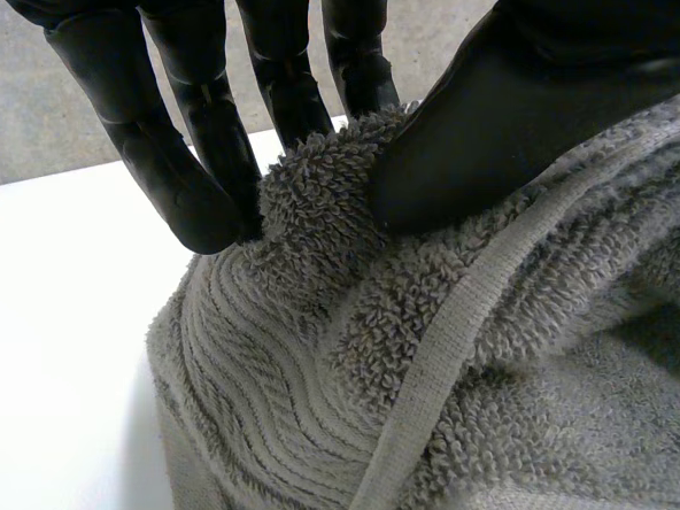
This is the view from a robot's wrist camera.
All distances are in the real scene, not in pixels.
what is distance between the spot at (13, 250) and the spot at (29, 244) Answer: Looks like 0.5 in.
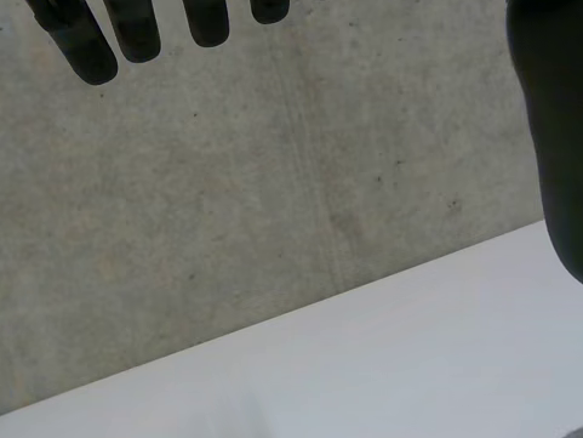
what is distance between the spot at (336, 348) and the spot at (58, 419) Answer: Looks like 14.3 in.
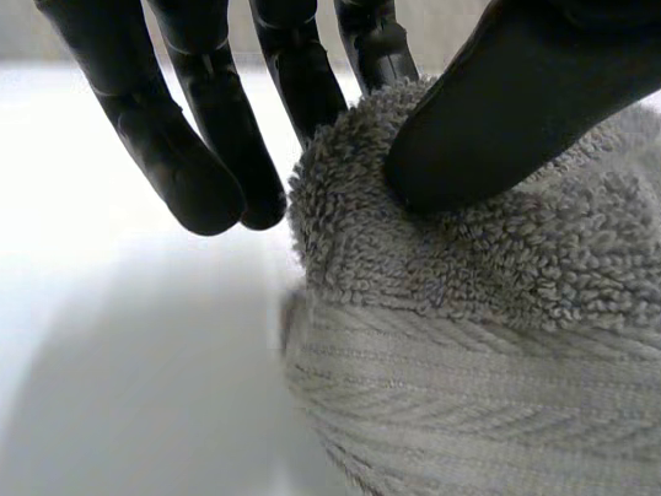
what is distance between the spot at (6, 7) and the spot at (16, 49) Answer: Looks like 1.7 in.
